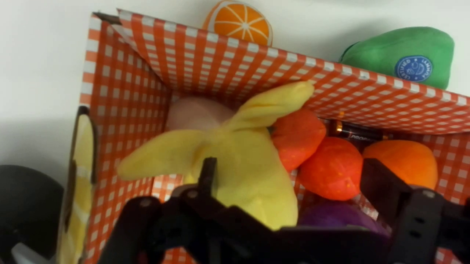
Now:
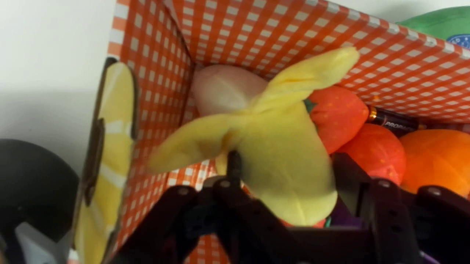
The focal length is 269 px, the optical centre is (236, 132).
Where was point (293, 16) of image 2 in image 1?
[241, 58]
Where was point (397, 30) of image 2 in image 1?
[332, 68]
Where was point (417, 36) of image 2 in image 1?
[350, 72]
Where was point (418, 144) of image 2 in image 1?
[378, 156]
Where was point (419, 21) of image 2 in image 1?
[375, 43]
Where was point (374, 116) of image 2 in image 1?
[340, 129]
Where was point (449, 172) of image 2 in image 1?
hidden
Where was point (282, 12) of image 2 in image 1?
[230, 56]
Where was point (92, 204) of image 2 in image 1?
[68, 232]
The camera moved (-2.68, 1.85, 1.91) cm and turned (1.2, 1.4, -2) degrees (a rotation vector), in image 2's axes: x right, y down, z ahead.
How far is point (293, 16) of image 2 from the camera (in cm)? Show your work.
Match in image 1: (241, 58)
Lens distortion: small
Corrected for the turn = (241, 58) rotated by (-1.2, -1.4, 2) degrees = (237, 64)
Parallax in x = 237 - 293 = -56 px
Pixels from centre = 237 - 236 = 1 px
Depth = (focal length * move right - pixels from centre * move ahead) / parallax = (269 * (-2.68) - 1 * 1.91) / (-56) = (-720.92 - 1.91) / (-56) = -722.83 / (-56) = 12.9 cm
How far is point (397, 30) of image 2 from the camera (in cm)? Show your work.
Match in image 1: (332, 68)
Lens distortion: small
Corrected for the turn = (332, 68) rotated by (-1.2, -1.4, 2) degrees = (326, 78)
Parallax in x = 326 - 397 = -71 px
Pixels from centre = 326 - 236 = 90 px
Depth = (focal length * move right - pixels from centre * move ahead) / parallax = (269 * (-2.68) - 90 * 1.91) / (-71) = (-720.92 - 171.9) / (-71) = -892.82 / (-71) = 12.6 cm
